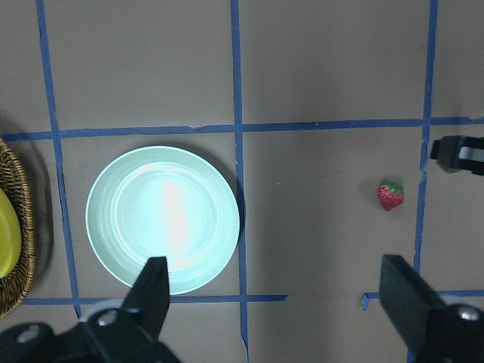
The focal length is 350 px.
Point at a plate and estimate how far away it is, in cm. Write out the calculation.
Pixel: (160, 202)
Edge pixels: (87, 204), (238, 233)
Apparent span = √((238 - 87)² + (233 - 204)²) = 154 px
True span ≈ 19.7 cm
Depth = focal length · true span / apparent span = 350 · 19.7 / 154 = 44.8 cm
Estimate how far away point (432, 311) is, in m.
0.107
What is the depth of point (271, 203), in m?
0.468
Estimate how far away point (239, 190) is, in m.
0.465
